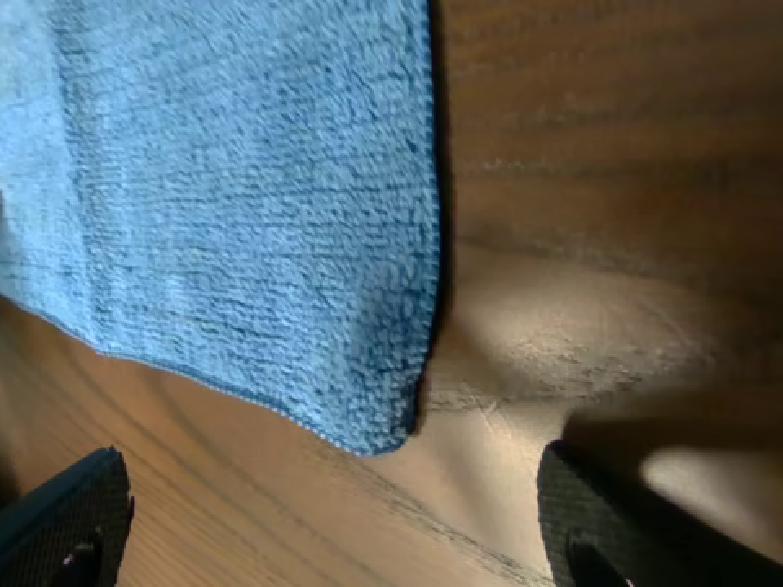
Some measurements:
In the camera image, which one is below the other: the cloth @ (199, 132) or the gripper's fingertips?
The gripper's fingertips appear below the cloth @ (199, 132) in the camera image.

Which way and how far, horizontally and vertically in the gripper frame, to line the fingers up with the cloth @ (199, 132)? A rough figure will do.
The sideways and vertical offset from the gripper's axis to the cloth @ (199, 132) is 1 inch left and 2 inches up.

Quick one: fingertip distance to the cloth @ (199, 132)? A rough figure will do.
The fingertips are 4 inches from the cloth @ (199, 132).

